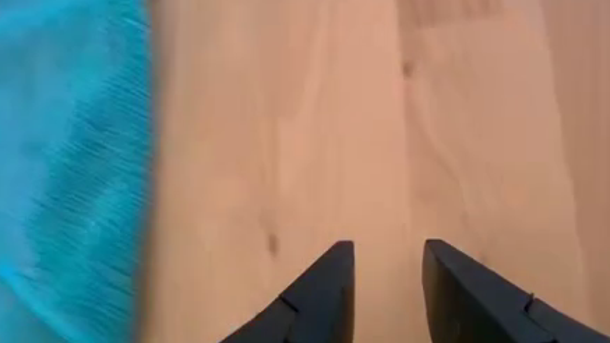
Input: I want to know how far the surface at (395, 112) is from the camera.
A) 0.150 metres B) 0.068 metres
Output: A
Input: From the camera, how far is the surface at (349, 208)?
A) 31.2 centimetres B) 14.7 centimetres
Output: B
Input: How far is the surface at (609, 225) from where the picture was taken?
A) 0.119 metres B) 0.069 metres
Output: A
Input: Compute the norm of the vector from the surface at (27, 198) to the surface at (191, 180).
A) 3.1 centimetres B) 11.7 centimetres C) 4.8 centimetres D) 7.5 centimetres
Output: D
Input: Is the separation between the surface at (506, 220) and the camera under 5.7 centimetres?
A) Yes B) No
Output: B
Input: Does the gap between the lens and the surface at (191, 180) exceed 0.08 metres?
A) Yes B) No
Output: A
